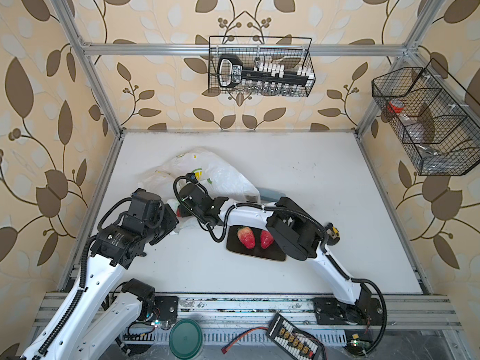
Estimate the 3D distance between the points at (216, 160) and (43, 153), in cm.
55.9
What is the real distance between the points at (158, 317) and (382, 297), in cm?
63.5
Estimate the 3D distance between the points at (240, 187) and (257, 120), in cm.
44.4
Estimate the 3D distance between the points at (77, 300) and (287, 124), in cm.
105.6
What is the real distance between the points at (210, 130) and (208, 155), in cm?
28.9
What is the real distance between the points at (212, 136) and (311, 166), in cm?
46.8
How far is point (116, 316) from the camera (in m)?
0.575
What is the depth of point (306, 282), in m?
0.809
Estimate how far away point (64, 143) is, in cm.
87.0
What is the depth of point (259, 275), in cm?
82.4
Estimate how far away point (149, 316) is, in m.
0.723
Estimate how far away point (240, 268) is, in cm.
84.4
